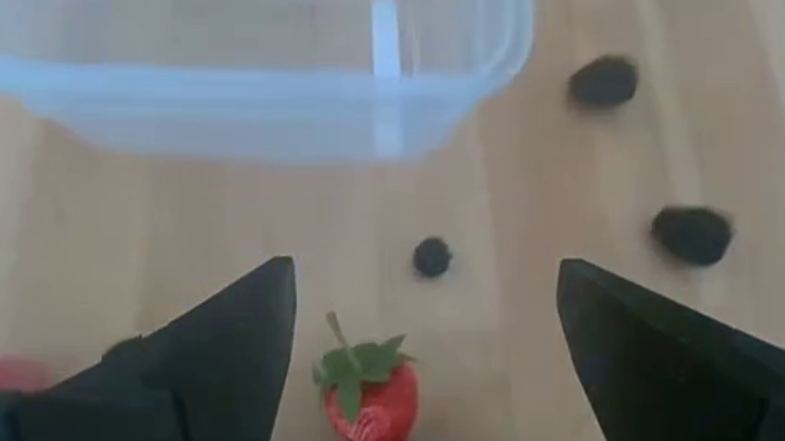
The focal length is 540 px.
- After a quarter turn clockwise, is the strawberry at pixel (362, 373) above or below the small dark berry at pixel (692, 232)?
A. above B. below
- A
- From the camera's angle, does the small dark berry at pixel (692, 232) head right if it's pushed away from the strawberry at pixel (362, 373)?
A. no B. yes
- B
